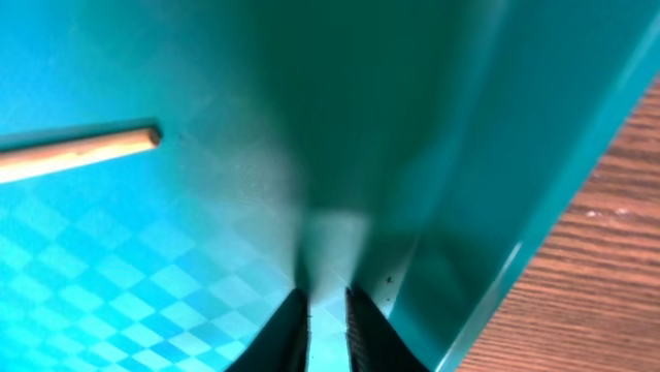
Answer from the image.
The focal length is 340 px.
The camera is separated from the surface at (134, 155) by 7.8 cm.
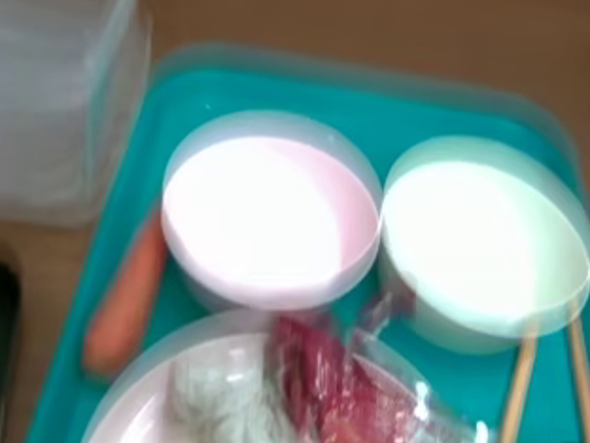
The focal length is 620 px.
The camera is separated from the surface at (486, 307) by 31.7 cm.
